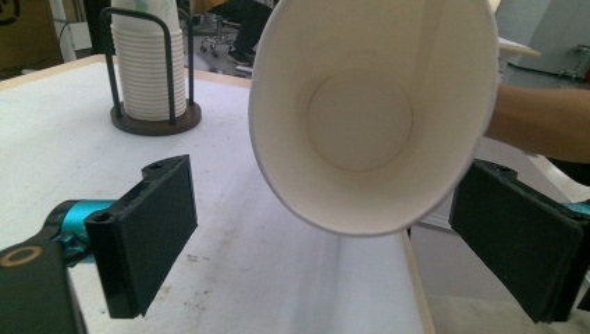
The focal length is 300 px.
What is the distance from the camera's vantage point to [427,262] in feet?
3.45

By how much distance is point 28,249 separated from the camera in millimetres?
62

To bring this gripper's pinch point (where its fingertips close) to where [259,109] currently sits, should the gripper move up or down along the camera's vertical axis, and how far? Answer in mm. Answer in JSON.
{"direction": "up", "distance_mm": 24}

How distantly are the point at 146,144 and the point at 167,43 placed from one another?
11.0 centimetres

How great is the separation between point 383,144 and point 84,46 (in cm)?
221.1

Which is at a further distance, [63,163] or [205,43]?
[205,43]

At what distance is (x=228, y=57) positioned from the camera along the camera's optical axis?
2902 millimetres

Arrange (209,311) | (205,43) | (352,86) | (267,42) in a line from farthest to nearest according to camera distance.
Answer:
(205,43)
(209,311)
(352,86)
(267,42)

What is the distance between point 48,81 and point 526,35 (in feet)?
17.66

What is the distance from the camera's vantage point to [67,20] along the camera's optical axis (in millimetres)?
1735

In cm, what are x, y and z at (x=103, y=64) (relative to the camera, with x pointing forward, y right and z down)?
(53.9, -34.4, -18.4)

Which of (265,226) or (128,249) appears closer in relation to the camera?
(128,249)

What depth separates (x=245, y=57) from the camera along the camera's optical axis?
2.90m

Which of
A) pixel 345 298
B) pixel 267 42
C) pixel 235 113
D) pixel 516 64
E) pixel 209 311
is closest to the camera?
pixel 267 42

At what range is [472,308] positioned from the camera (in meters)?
0.35

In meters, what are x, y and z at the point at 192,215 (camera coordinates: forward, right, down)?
(0.103, -0.035, 0.016)

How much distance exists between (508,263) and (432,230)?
49.17 inches

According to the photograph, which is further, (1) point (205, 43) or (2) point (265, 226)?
(1) point (205, 43)

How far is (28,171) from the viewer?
268 millimetres

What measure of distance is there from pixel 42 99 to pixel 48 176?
190 mm

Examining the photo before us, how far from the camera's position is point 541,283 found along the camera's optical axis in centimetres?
6.7

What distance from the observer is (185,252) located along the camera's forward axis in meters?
0.22

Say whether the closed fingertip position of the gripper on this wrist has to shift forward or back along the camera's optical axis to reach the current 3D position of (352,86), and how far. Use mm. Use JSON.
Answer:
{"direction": "forward", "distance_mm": 21}

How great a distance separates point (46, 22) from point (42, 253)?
8.700ft

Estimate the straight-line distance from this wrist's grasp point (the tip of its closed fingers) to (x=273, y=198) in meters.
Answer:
0.18

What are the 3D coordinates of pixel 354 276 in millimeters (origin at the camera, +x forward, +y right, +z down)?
(226, 44, 82)

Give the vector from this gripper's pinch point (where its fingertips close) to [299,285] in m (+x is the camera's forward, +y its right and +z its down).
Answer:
(0.098, -0.006, 0.076)
